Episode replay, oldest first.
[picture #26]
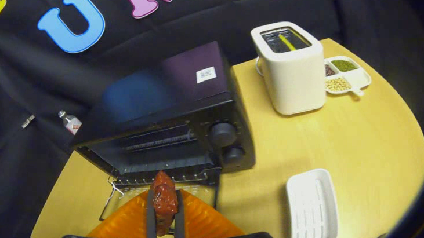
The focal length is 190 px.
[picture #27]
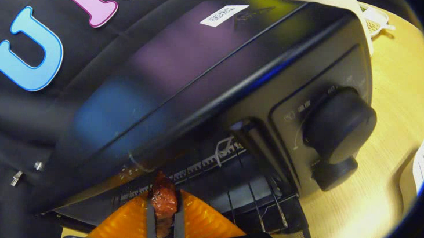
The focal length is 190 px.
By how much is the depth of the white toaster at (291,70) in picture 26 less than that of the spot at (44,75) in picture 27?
13.0 cm
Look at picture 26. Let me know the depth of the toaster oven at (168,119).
25.0 cm
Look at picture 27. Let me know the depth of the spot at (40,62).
42.1 cm
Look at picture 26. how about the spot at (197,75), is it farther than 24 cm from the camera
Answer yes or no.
Yes
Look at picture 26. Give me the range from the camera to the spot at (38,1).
39.6 cm
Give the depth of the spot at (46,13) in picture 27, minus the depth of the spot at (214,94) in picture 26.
8.1 cm
